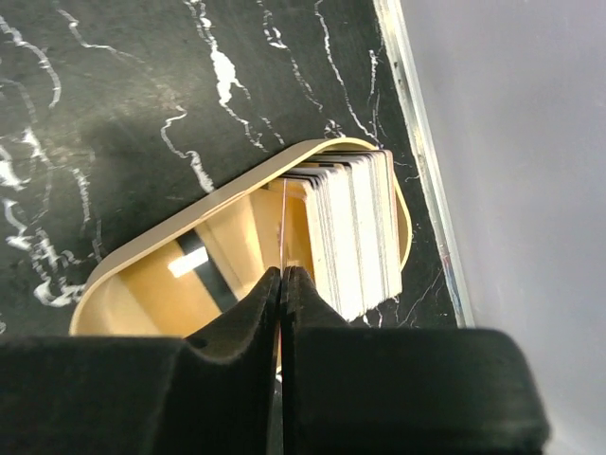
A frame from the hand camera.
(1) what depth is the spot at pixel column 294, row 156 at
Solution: ~19.9 centimetres
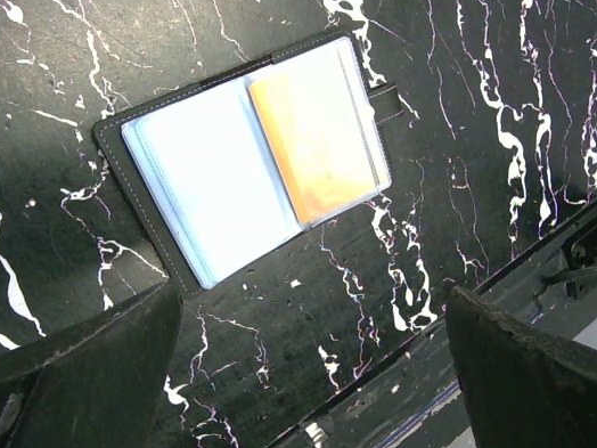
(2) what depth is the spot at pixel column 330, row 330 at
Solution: ~30.6 centimetres
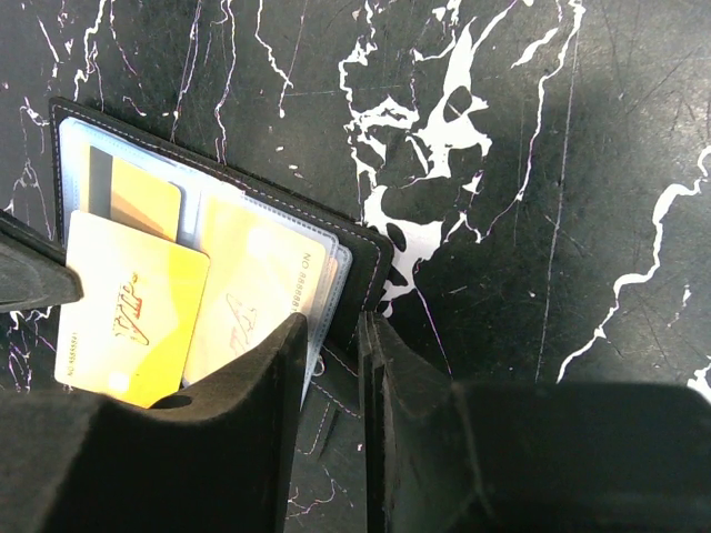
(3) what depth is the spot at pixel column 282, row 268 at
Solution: ~15.2 centimetres
